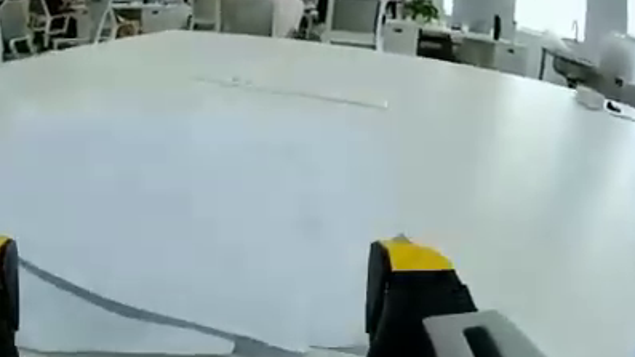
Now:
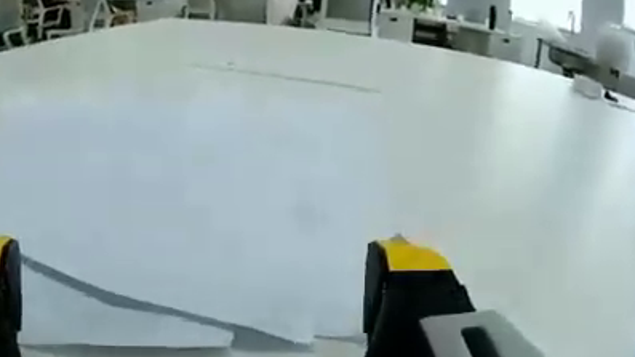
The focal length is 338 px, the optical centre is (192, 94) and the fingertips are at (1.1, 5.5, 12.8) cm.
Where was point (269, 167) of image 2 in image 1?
[272, 181]
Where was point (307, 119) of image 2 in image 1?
[310, 134]
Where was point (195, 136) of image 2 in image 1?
[200, 151]
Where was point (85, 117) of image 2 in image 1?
[91, 131]
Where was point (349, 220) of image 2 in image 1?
[349, 232]
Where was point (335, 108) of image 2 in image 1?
[337, 123]
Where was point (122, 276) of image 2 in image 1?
[128, 286]
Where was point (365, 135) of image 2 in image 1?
[367, 150]
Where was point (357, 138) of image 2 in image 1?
[359, 153]
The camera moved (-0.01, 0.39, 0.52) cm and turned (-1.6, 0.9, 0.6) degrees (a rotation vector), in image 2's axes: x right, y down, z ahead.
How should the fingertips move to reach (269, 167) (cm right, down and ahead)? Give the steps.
In image 1: (272, 181)
Lens distortion: small
With the camera's turn undone = (272, 181) rotated by (1.6, -0.9, -0.6) degrees = (267, 170)
Parallax in y = 170 − 167 = 3 px, too small to triangulate
Depth by eye ≈ 23.5 cm
Right of the camera ≈ 5.5 cm
Down from the camera ≈ 5.2 cm
Offset = (right, down, depth) − fingertips = (5.5, 5.2, 23.5) − (1.1, 5.5, 12.8) = (4.4, -0.3, 10.7) cm
Between the fingers? no
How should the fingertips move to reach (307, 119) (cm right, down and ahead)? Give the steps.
In image 1: (310, 134)
Lens distortion: small
With the camera's turn undone = (310, 134) rotated by (1.6, -0.9, -0.6) degrees = (304, 123)
Parallax in y = 123 − 119 = 4 px, too small to triangulate
Depth by eye ≈ 32.1 cm
Right of the camera ≈ 11.5 cm
Down from the camera ≈ 2.4 cm
Offset = (right, down, depth) − fingertips = (11.5, 2.4, 32.1) − (1.1, 5.5, 12.8) = (10.4, -3.1, 19.3) cm
Between the fingers? no
